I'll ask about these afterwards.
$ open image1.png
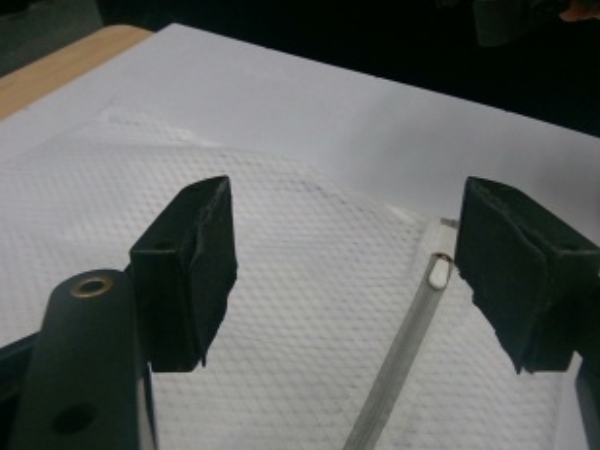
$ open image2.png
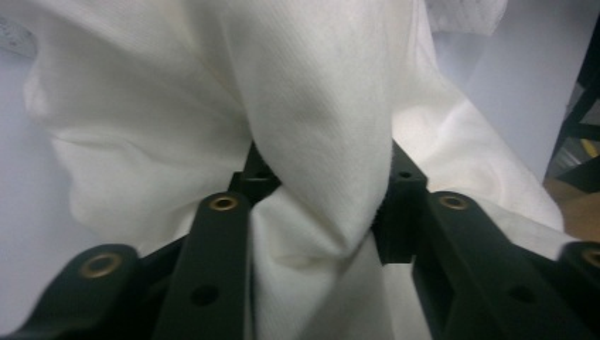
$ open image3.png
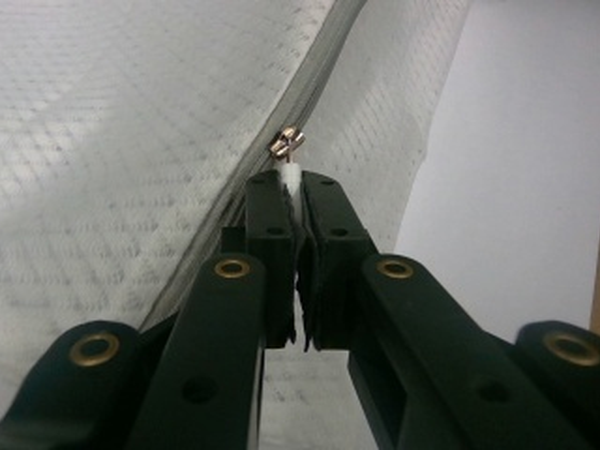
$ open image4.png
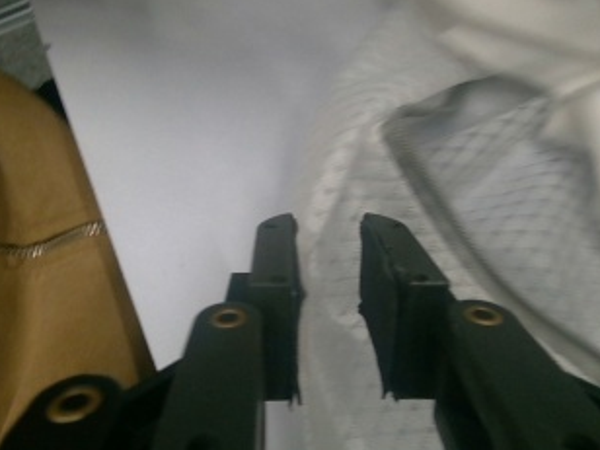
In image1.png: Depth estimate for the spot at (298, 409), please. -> About 7.9 inches from the camera.
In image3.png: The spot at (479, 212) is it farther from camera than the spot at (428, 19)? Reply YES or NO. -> NO
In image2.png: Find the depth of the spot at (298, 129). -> It's roughly 2.8 inches from the lens.
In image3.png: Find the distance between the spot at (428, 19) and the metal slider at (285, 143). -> I get 6.1 inches.
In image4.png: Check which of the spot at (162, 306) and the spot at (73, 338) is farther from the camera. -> The spot at (73, 338).
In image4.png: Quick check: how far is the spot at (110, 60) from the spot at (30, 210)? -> I'd say 3.4 inches.
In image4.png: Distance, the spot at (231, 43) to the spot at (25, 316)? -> approx 6.0 inches
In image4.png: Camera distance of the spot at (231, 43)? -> The spot at (231, 43) sits about 7.2 inches away.
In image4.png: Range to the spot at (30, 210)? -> I'd estimate 8.3 inches.
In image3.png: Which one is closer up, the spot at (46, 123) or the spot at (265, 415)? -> the spot at (265, 415)
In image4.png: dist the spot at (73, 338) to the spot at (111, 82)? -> About 4.4 inches, straight-line.
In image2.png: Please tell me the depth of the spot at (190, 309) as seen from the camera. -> Somewhere near 1.9 inches.
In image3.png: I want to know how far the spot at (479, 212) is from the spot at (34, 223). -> That's roughly 7.2 inches.
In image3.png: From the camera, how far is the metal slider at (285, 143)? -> Its depth is about 4.8 inches.
